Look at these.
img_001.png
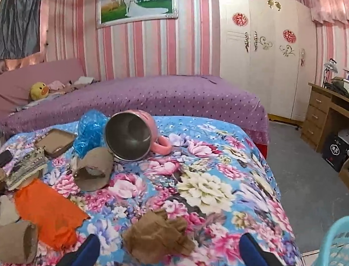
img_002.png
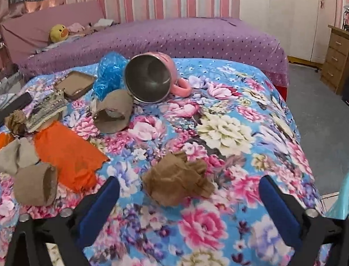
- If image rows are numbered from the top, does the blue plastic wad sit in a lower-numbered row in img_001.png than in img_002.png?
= no
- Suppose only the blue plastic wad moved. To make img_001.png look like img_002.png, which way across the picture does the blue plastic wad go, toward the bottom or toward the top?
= toward the top
